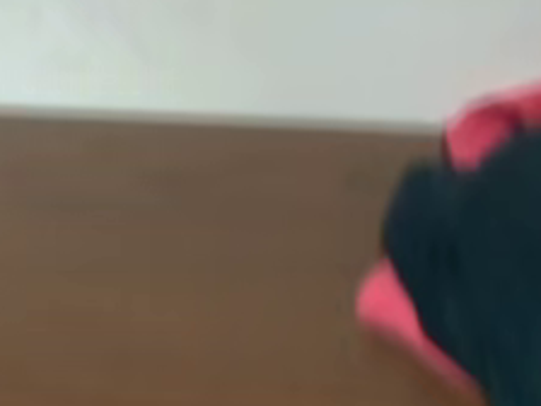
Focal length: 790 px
Estimate the true distance between the surface at (x=141, y=64) and the surface at (x=39, y=339). [centimetres] Tell me briefly.

Looks like 28.7cm.

is the surface at (x=39, y=339) behind the surface at (x=530, y=351) depth-wise
Return a boolean.

true

In the actual world, the surface at (x=131, y=134) is how far from the surface at (x=426, y=129) in centimetres? Tell me briefly.

Approximately 23.0cm.

How far off is the surface at (x=78, y=93) from the surface at (x=136, y=196) in centimetres? Answer in a sentence.

I get 16.1cm.

If you measured from the camera, would the surface at (x=426, y=129) or the surface at (x=136, y=196) be closer? Answer in a sentence.

Pretty sure it's the surface at (x=136, y=196).

